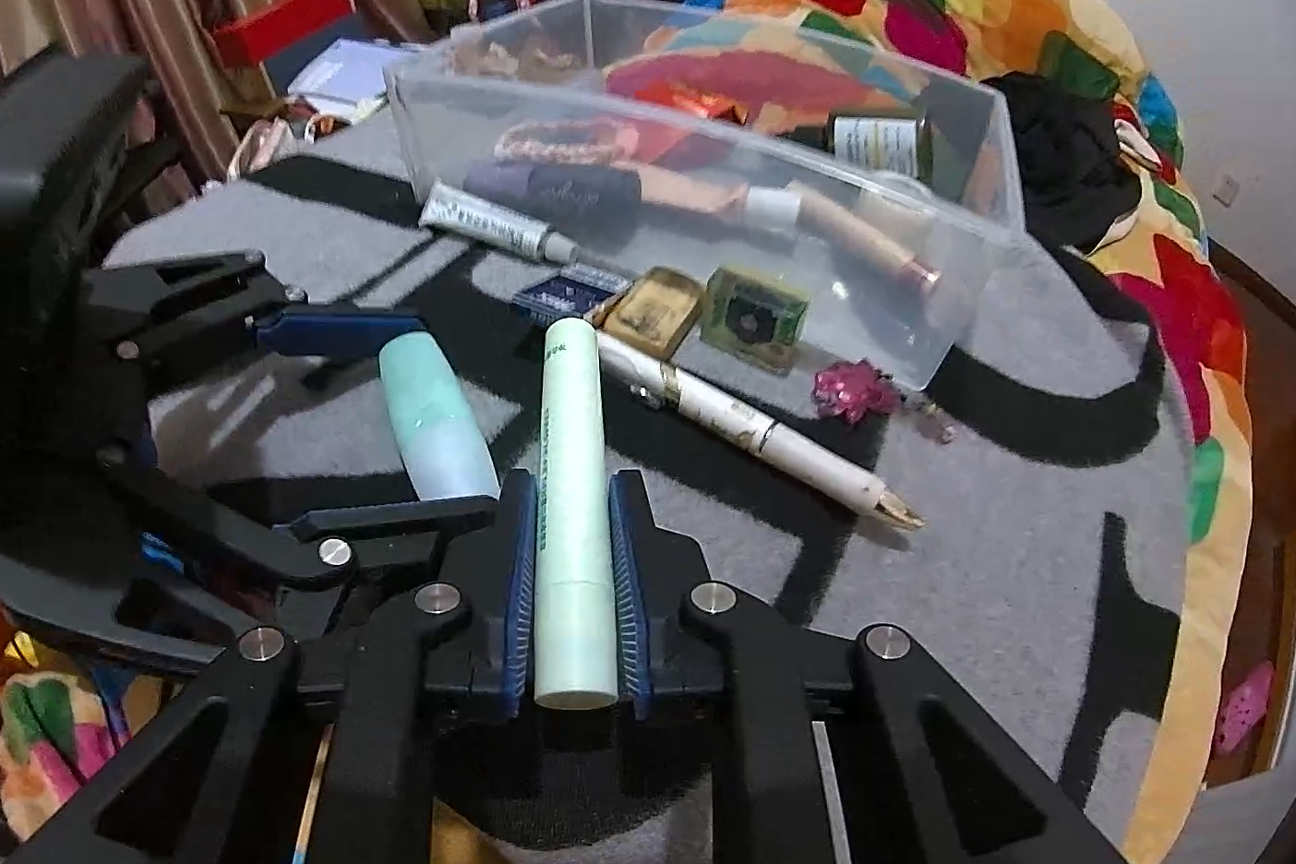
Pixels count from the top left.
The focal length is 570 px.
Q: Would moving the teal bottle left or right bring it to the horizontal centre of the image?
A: Right.
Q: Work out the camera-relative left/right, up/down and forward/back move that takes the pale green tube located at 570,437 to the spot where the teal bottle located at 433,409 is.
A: Left: 0.041 meters / up: 0.001 meters / forward: 0.044 meters.
